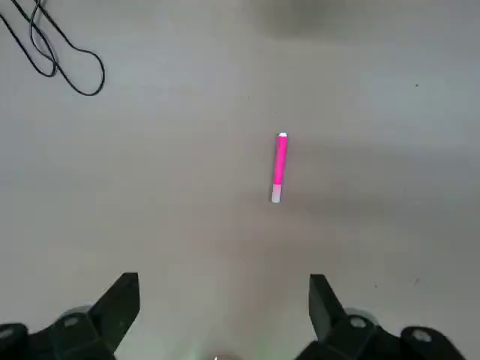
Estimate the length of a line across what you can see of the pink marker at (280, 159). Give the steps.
True span ~ 13.3 cm
Endpoints: (276, 203), (283, 132)
Span in pixels = sqrt((283 - 276)**2 + (203 - 132)**2) = 71 px
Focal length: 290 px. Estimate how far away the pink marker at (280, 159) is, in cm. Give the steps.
Distance = focal length * true span / span in pixels = 290 * 13.3 / 71 = 54.3 cm
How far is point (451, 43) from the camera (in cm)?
49.4
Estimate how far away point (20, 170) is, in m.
0.569
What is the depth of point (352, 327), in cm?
9.3
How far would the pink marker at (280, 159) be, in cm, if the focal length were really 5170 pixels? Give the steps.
Distance = focal length * true span / span in pixels = 5170 * 13.3 / 71 = 968.5 cm
